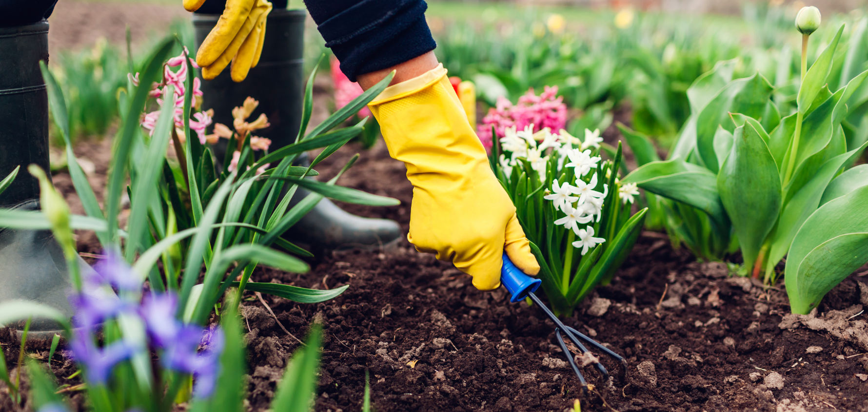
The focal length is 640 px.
grip width for the green flower stem located at 798,119 (inches)	0.2
the tulip leaf located at 750,190 width (inches)	2.3
